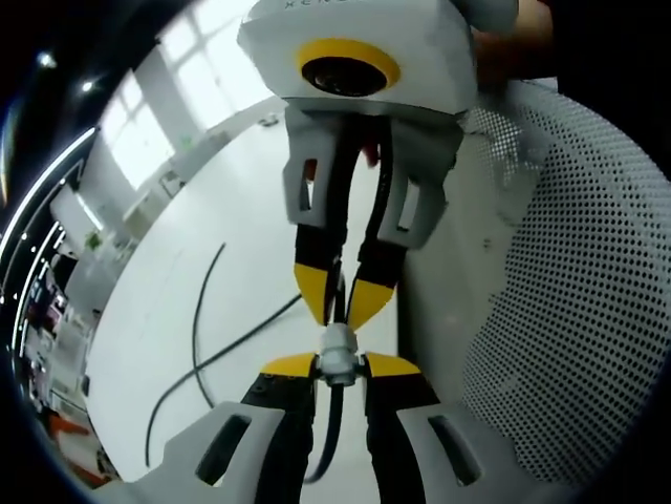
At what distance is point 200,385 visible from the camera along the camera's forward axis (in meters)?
0.240

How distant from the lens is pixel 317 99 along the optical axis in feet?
0.249

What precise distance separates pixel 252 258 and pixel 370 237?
0.335 meters

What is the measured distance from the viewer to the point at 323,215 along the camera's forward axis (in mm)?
110

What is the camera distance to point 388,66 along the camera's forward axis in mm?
38

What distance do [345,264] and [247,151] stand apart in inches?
37.88

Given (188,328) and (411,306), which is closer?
(411,306)

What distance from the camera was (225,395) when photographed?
22.7 centimetres

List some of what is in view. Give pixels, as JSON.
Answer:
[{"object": "cable gland", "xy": [338, 352]}]

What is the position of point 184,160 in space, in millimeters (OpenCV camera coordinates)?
(-1105, -669, 1206)

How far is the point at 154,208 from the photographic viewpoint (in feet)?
7.659

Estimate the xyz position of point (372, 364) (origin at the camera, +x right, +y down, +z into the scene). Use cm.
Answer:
(1.6, 5.0, 9.0)

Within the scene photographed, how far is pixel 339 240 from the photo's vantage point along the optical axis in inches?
4.61

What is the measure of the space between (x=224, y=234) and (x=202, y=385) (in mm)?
352

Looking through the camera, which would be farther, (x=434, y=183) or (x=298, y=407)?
(x=434, y=183)

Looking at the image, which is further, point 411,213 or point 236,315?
point 236,315

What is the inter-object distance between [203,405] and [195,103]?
9.728 feet

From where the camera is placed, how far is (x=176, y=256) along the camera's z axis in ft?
1.688
